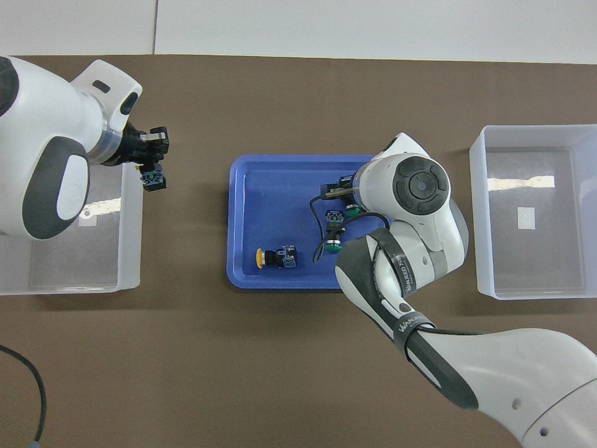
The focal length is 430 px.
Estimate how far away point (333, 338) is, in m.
0.851
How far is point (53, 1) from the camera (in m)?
0.950
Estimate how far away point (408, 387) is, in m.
0.845
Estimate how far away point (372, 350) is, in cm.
84.7
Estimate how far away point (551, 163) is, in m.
0.896
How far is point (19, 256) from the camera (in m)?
0.849
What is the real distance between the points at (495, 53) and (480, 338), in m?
0.729
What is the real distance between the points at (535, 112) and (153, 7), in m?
0.872
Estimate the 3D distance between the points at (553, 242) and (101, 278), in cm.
92.5
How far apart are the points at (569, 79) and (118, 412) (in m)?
1.155
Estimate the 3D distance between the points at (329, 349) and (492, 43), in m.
0.747
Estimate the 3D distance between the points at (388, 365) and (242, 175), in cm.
48.5
